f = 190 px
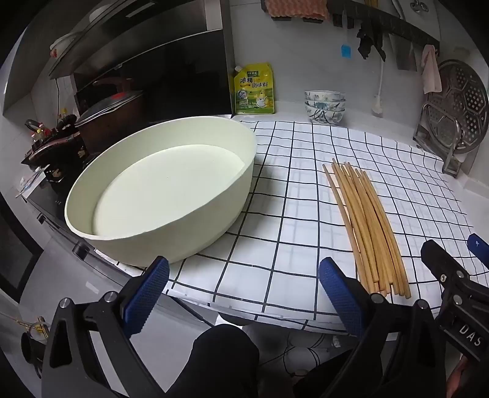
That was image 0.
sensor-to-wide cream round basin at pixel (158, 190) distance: 0.26 metres
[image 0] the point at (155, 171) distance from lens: 0.30 metres
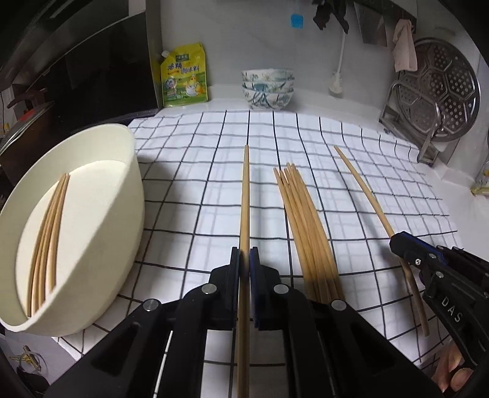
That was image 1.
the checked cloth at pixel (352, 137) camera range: 0.32 metres
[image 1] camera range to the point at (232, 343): 0.11 metres
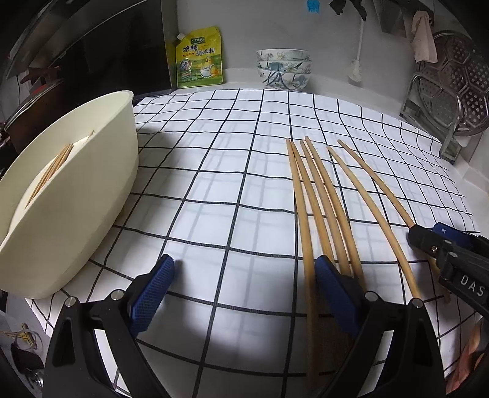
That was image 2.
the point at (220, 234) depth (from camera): 0.13 metres
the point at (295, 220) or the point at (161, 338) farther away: the point at (295, 220)
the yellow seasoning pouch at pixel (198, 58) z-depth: 0.37 metres
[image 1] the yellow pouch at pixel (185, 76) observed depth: 0.39 metres
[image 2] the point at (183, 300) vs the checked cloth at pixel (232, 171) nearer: the point at (183, 300)
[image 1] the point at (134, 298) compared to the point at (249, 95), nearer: the point at (134, 298)
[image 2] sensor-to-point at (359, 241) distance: 0.13 metres
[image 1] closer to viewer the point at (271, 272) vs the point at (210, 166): the point at (271, 272)
